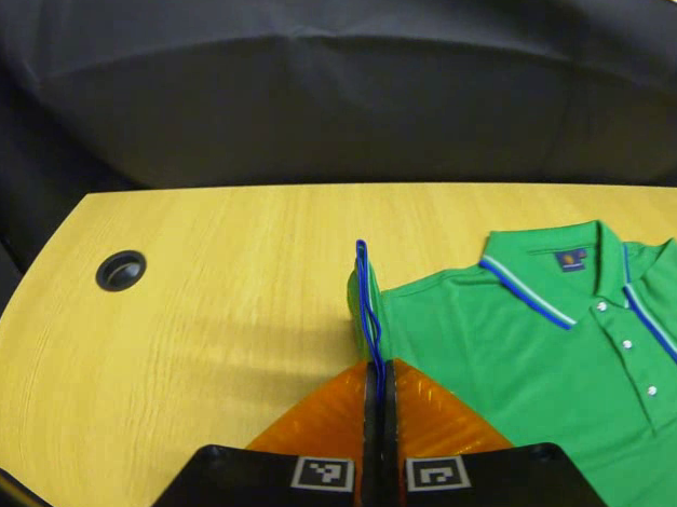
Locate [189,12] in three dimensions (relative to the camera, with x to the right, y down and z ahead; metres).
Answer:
(-0.151, -0.243, 0.221)

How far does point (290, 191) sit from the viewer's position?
366mm

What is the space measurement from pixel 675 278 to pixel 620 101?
0.25m

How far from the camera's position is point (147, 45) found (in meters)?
0.24

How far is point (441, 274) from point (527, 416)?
0.460 feet

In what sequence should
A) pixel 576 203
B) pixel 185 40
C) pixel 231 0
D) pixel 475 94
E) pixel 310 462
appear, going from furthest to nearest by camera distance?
pixel 576 203 → pixel 475 94 → pixel 185 40 → pixel 231 0 → pixel 310 462

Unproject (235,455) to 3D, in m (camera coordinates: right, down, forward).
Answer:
(-0.028, 0.058, 0.071)

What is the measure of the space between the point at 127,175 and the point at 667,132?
748 mm

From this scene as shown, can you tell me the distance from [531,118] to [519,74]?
62mm

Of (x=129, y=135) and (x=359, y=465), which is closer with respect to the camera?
(x=359, y=465)

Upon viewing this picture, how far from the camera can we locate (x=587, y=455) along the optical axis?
0.13 meters

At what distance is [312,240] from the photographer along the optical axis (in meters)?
0.30

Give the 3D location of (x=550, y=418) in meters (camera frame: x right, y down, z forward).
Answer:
(0.121, 0.118, 0.157)

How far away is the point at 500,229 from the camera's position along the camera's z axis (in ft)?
1.01

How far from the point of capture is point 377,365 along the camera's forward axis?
0.14m

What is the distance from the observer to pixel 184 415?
17.8cm

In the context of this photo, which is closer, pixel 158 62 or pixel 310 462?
pixel 310 462

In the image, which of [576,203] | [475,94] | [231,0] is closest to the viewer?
[231,0]

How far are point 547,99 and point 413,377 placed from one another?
352mm

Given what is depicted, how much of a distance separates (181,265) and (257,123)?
174mm

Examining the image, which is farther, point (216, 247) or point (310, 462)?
point (216, 247)

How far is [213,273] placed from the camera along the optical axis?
0.27 metres

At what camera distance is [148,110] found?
29.4cm
